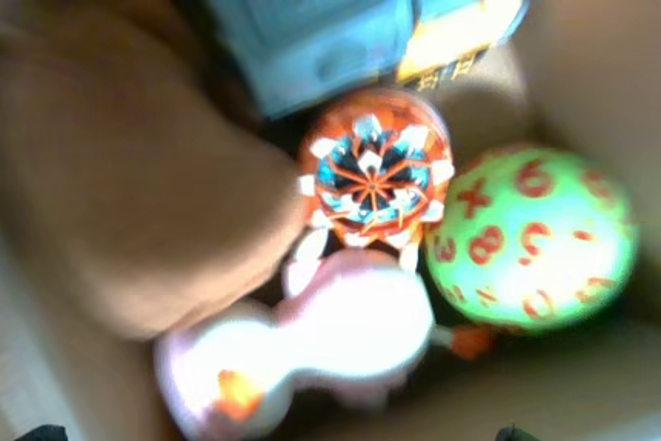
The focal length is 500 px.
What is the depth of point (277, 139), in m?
0.17
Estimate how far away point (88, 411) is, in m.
0.14
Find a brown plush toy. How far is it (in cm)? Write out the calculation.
Location: (152, 191)
Endpoints: (28, 33), (234, 301)
Span in the image = √((234 − 28)² + (301 − 33)²) = 338 px
Actual span ≈ 9.7 cm
Depth = focal length × actual span / span in the image = 500 × 9.7 / 338 = 14.3 cm
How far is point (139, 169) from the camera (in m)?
0.14
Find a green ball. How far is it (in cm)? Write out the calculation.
Location: (532, 243)
Endpoints: (511, 329), (552, 149)
Span in the image = √((552 − 511)² + (329 − 149)²) = 185 px
Actual span ≈ 5.9 cm
Depth = focal length × actual span / span in the image = 500 × 5.9 / 185 = 15.9 cm
